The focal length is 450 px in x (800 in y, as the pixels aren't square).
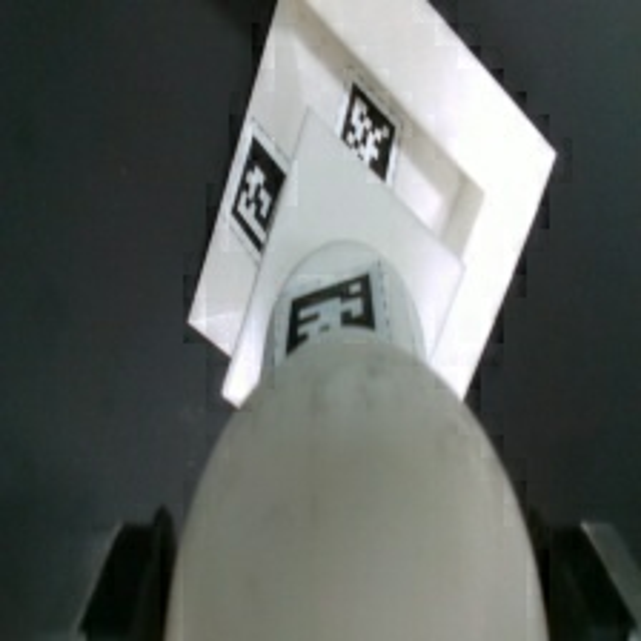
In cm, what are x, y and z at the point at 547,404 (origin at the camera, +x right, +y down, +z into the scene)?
(11.0, 2.5, 22.3)

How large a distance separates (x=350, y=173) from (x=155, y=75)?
0.314ft

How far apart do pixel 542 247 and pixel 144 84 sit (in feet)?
0.584

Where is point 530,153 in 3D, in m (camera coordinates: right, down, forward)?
(0.077, -0.034, 0.170)

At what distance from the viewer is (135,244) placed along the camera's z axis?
7.64 inches

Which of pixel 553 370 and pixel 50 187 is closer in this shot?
pixel 50 187

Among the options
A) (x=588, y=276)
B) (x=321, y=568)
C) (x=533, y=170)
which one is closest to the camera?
(x=321, y=568)

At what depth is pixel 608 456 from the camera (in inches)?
9.11

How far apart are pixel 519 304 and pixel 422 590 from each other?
0.171 metres

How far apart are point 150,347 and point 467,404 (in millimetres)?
149

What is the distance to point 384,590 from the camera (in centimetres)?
6.2

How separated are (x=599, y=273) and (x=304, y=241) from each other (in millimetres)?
155

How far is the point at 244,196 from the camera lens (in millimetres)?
180

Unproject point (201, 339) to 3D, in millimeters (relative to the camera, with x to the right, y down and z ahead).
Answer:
(-56, 6, 204)

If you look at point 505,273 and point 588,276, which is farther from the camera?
point 588,276

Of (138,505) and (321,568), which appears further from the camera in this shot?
(138,505)

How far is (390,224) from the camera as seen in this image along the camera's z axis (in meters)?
0.136

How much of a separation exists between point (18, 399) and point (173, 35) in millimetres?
115

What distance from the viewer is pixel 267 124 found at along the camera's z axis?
0.576ft

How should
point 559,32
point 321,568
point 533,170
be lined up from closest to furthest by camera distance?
point 321,568 → point 533,170 → point 559,32

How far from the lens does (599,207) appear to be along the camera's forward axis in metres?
0.207

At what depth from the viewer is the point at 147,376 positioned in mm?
205

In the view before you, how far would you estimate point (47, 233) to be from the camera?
0.625ft
